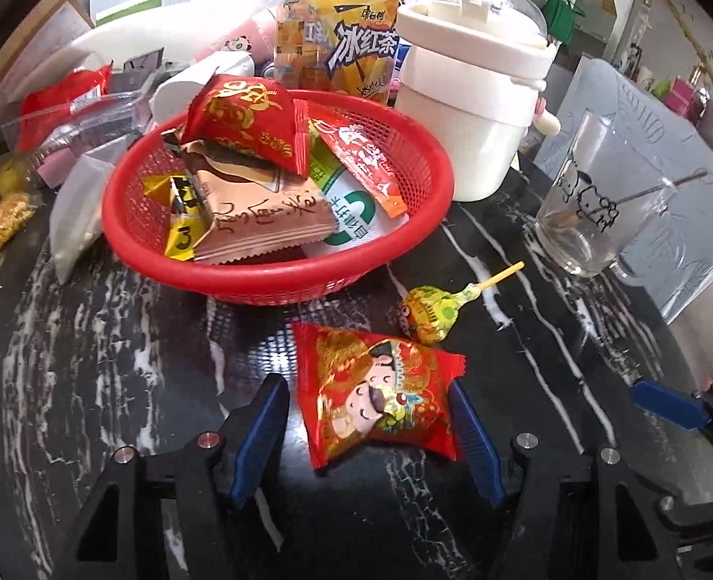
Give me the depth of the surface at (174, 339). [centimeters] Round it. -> 13 centimeters
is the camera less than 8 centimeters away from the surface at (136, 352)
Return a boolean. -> False
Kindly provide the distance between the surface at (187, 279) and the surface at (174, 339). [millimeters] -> 66 millimeters
